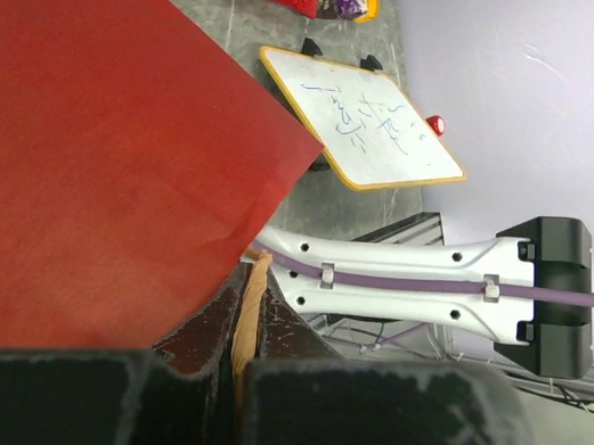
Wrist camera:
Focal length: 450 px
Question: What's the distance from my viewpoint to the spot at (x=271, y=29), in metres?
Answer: 0.558 metres

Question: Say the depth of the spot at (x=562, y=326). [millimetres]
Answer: 253 millimetres

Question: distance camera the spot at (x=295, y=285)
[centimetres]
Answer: 28.1 centimetres

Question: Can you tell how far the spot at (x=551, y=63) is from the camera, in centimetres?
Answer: 71.9 centimetres

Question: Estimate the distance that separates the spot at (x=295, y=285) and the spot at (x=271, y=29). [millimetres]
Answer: 398 millimetres

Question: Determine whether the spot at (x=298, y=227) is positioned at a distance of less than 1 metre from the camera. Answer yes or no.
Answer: Yes

